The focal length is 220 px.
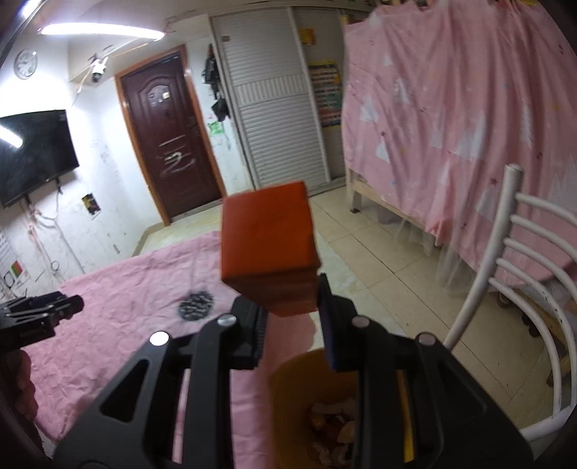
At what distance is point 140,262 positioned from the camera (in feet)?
1.094

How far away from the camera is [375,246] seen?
139.7 centimetres

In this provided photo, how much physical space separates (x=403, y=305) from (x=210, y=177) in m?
2.426

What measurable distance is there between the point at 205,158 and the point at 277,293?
8.883 ft

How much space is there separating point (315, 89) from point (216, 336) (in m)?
2.255

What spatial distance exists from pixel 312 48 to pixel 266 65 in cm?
51.9

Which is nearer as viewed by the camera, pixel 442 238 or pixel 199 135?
pixel 442 238

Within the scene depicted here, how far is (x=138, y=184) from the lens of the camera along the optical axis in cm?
217.0

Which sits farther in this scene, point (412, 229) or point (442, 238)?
point (412, 229)

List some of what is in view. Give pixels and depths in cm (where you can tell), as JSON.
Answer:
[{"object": "orange box", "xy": [269, 249], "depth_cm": 6.0}, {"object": "white metal chair", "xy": [505, 289]}, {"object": "yellow bin", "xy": [307, 379]}]

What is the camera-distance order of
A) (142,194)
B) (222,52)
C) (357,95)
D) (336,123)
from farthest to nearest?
(142,194)
(336,123)
(222,52)
(357,95)

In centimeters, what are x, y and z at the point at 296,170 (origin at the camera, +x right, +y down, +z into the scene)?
(3.9, -55.4, 212.3)

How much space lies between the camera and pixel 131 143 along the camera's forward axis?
76.34 inches

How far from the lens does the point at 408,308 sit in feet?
3.089

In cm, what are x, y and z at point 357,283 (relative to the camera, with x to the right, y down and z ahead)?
(36.7, 31.0, 118.1)

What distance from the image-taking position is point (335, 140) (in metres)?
2.138

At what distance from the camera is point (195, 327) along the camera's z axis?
8.11 inches

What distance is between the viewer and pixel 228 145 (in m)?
2.349
